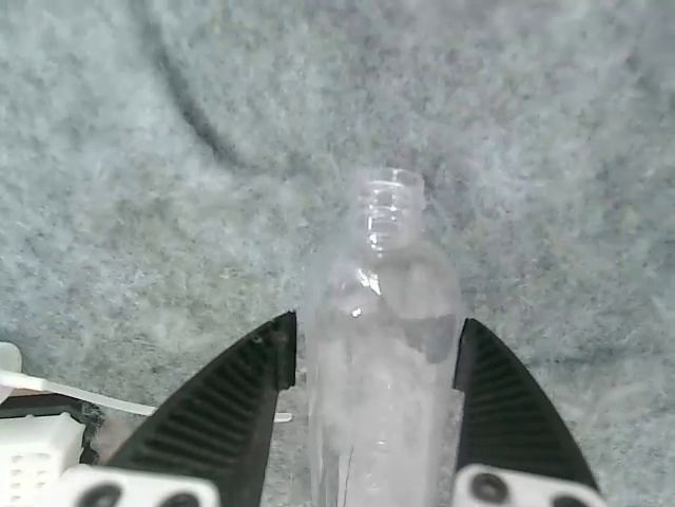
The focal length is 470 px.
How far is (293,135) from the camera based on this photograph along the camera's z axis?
0.13 m

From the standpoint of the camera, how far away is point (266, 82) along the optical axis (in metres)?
0.12

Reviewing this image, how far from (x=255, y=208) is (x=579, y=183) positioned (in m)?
0.09

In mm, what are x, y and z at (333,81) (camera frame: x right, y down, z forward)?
(-3, -45, 123)

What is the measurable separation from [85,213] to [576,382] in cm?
16.9

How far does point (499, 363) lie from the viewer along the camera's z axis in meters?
0.11

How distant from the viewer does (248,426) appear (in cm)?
9.5

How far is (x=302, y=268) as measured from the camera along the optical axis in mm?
149

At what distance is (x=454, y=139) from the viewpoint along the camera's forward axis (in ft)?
0.42

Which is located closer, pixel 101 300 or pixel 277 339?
pixel 277 339

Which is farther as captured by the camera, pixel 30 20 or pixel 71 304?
pixel 71 304

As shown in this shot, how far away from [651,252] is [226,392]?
0.406ft

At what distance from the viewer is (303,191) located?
138mm

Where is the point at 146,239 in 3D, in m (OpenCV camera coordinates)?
(-0.063, -0.005, 0.149)

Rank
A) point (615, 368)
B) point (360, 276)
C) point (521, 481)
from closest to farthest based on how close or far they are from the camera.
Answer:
point (521, 481) < point (360, 276) < point (615, 368)

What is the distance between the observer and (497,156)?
0.423 ft

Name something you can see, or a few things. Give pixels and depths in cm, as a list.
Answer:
- uncapped bottle [384, 274]: 13.5 cm

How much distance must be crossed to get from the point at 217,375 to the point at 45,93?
0.303 ft
